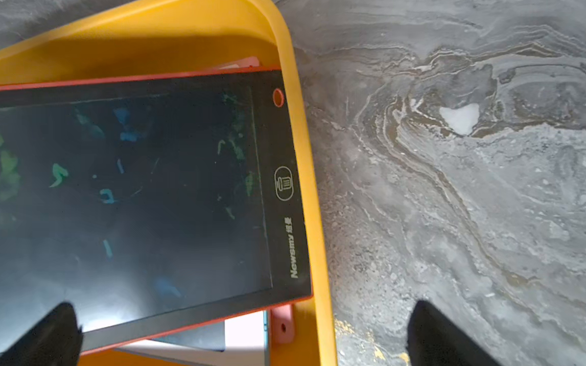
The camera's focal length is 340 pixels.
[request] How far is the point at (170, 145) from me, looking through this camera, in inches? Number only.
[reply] 6.8
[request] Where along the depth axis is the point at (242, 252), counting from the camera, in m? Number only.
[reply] 0.182
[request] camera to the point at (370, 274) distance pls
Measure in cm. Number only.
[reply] 24.3
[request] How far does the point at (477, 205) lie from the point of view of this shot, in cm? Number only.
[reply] 22.8
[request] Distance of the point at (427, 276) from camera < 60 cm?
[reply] Yes.
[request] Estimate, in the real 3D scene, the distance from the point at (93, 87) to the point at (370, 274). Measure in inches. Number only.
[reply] 7.8
